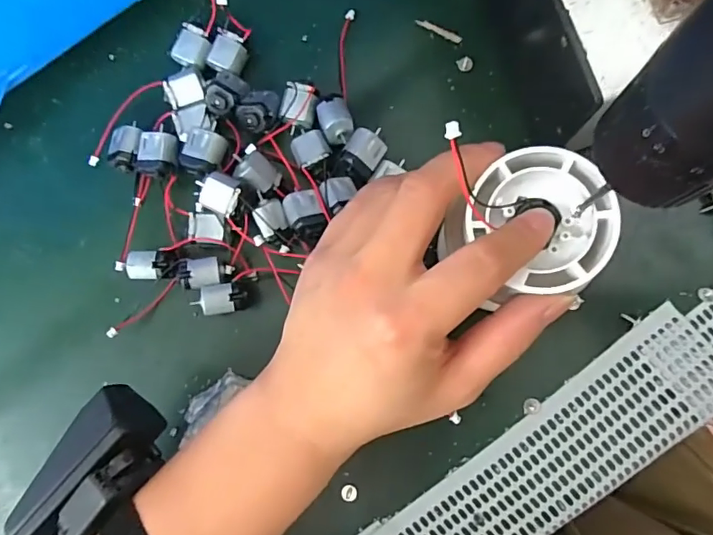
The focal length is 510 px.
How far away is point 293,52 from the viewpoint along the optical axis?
292 mm

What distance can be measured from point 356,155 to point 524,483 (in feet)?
0.606

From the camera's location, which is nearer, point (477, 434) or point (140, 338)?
point (477, 434)

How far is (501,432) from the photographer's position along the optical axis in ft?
0.853

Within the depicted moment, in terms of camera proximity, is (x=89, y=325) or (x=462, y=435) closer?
(x=462, y=435)

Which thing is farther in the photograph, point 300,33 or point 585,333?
point 300,33

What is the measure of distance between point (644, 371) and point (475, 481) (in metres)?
0.101

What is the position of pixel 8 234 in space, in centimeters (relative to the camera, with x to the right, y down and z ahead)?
(-20.7, -2.0, 30.3)

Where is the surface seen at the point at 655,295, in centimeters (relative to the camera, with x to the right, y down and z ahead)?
(15.1, 1.4, 25.7)

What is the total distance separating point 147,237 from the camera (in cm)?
28.1

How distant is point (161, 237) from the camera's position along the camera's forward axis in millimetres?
282

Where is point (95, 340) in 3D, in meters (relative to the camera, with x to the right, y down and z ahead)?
(-0.151, 0.042, 0.295)

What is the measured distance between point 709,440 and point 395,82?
35.1 centimetres

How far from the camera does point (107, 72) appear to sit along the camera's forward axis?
30.4 centimetres

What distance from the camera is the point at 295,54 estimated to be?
29.2cm

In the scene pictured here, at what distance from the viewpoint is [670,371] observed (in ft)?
0.824

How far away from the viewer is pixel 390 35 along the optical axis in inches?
11.34

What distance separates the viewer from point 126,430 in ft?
0.705

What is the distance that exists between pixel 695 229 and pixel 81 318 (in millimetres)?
337

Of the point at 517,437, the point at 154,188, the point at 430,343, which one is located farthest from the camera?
the point at 154,188

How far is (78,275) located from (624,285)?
0.300 metres

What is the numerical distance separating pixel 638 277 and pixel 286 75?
218mm

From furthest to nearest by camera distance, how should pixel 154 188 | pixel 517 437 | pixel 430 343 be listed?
pixel 154 188 > pixel 517 437 > pixel 430 343
